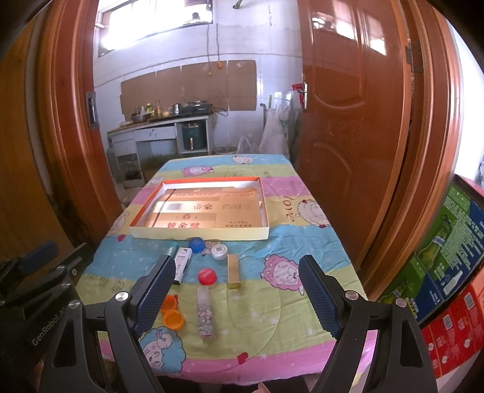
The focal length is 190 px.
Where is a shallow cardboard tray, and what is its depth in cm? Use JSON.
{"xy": [200, 233], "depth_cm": 35.9}
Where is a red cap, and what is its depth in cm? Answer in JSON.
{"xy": [207, 276], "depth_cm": 28.3}
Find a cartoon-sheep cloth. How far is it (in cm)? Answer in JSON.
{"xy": [287, 242], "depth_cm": 35.7}
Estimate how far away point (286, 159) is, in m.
0.77
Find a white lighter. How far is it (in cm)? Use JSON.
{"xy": [182, 264], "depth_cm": 30.6}
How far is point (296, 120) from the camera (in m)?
1.65
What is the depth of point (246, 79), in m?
1.84
